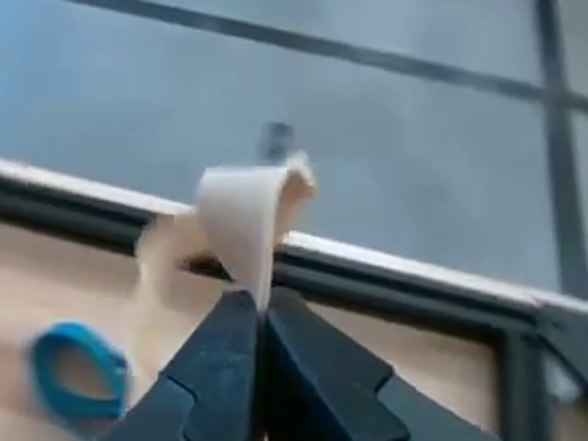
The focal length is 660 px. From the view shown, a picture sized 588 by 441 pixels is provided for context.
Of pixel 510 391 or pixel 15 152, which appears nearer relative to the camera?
pixel 510 391

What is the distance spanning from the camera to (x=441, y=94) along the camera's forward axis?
1.88 metres

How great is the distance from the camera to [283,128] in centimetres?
168.5

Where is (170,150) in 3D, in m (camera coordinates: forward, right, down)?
(1.564, -0.300, -0.169)

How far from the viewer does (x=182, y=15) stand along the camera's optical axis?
1.87m

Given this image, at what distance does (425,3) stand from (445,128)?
557 millimetres

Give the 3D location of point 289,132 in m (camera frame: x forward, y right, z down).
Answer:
(1.679, -0.015, -0.224)

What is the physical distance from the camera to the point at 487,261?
1.56m

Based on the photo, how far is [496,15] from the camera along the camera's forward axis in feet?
7.11

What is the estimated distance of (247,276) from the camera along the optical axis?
0.11m

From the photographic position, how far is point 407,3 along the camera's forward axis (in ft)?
6.94

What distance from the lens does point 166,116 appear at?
5.342 feet

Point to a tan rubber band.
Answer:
(247, 217)

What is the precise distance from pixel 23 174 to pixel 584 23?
2235 millimetres

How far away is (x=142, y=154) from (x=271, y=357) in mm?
1505

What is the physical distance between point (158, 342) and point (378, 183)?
1.34 metres

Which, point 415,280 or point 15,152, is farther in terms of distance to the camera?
point 15,152

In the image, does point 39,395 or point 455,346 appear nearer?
point 39,395
